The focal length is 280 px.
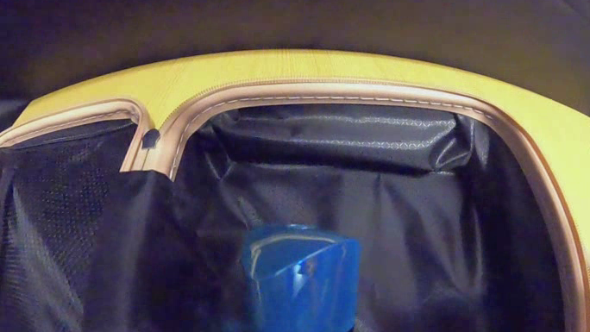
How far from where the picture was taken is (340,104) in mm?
167

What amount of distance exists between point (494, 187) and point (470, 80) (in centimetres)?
26.1

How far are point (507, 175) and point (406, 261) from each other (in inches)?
3.78

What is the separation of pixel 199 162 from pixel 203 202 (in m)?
0.027

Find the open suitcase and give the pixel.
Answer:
[553, 191]

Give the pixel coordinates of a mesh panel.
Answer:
(28, 252)

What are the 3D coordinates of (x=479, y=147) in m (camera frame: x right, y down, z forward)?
(0.126, -0.022, 0.162)

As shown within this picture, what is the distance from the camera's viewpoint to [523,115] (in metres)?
0.301

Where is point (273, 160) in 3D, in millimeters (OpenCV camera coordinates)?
(-15, -4, 187)

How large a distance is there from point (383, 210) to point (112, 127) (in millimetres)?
202

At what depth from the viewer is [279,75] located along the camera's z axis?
0.924 feet

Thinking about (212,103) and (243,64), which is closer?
(212,103)

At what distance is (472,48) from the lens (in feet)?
0.900

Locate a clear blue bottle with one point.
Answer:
(299,298)

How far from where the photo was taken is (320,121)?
0.560 feet

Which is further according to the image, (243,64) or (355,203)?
(243,64)

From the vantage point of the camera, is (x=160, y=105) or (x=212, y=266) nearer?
(x=212, y=266)

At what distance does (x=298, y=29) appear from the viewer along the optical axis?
10.66 inches

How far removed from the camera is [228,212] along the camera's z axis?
0.543 feet

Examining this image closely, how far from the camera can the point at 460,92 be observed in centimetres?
14.8
